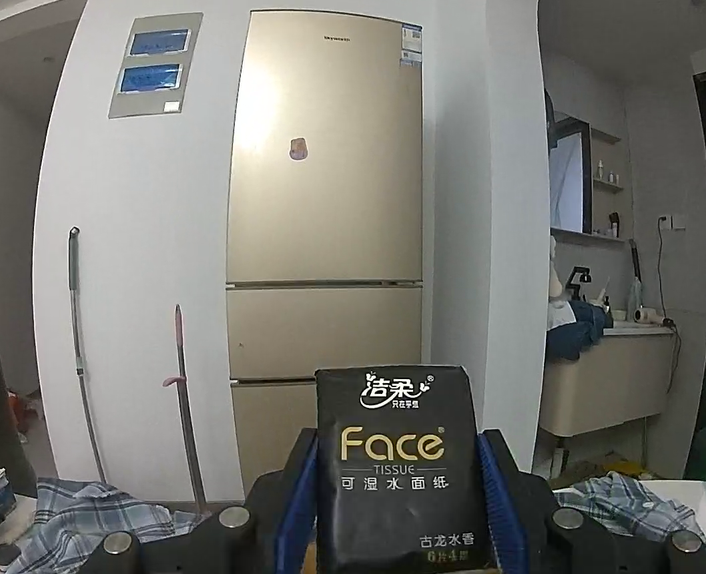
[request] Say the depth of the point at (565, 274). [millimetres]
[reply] 1760 mm
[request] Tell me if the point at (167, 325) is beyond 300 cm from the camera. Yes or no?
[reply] no
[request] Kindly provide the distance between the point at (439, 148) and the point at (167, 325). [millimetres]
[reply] 1287 mm
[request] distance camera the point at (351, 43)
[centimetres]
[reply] 105.3 cm
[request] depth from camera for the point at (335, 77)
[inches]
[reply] 41.2 in
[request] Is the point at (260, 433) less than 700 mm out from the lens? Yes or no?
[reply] no
